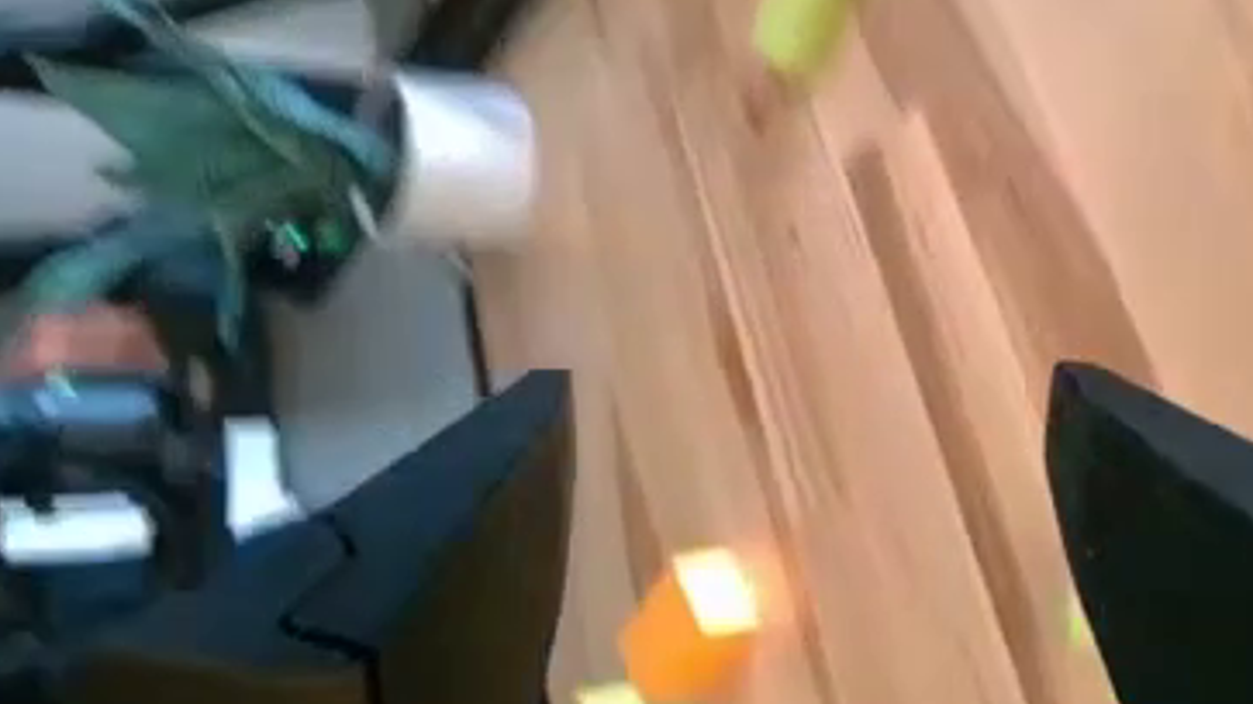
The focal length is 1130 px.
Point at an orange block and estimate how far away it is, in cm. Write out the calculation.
Position in the image: (688, 633)
Edges: (646, 695), (740, 566)
Apparent size = √((740 − 646)² + (695 − 566)²) = 160 px
True size ≈ 6.8 cm
Distance from the camera = focal length × true size ÷ apparent size = 1130 × 6.8 ÷ 160 = 48.0 cm
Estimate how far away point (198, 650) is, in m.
0.06
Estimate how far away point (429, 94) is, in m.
0.61
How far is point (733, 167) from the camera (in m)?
0.49
